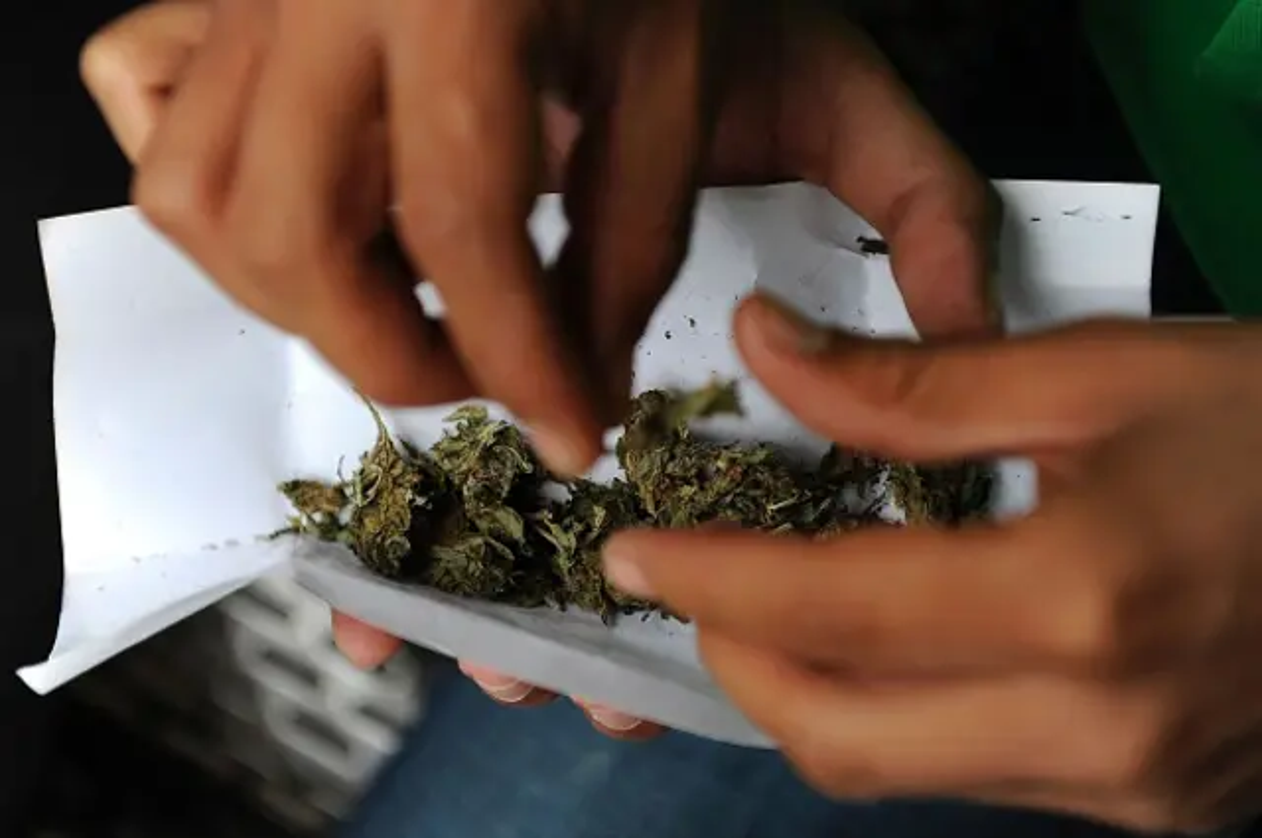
Question: Checking: how far is the surface at <146, 298> from my camera right now (cm)? Digits only.
Answer: 33.9

Question: whether the surface at <913, 139> is farther from the viewer than the folded paper
Answer: No

Question: What depth does the camera see the surface at <237, 675> at (cm)? Digits only.
Answer: 46.2

Question: Find the distance between the surface at <1221, 482> and the camera. Use cm. Digits only.
Answer: 21.6

